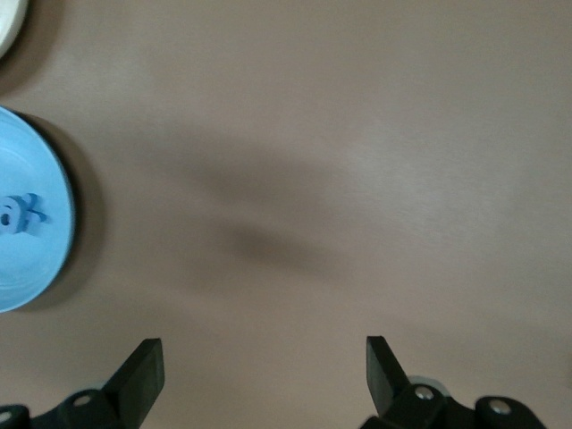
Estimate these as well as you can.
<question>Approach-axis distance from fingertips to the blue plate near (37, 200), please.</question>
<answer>about 171 millimeters</answer>
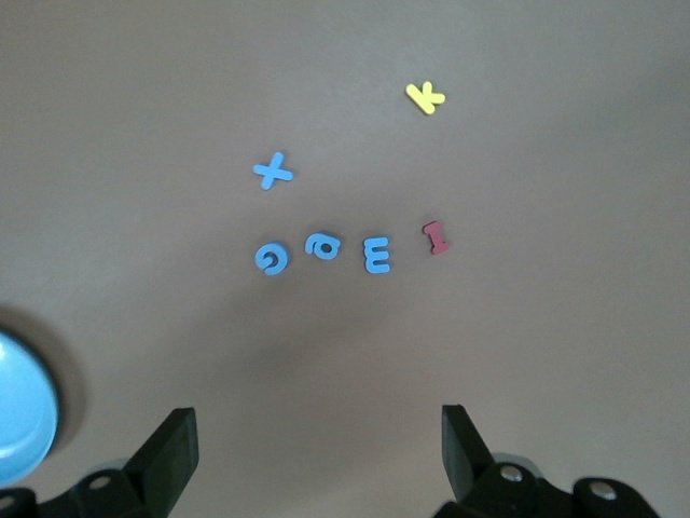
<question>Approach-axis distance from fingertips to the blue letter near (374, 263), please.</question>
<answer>about 269 millimeters</answer>
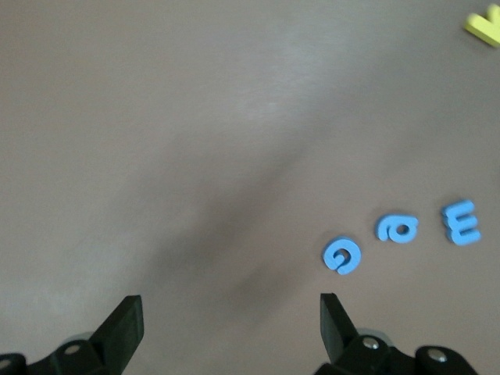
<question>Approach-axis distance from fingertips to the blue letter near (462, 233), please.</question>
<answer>about 98 millimeters</answer>
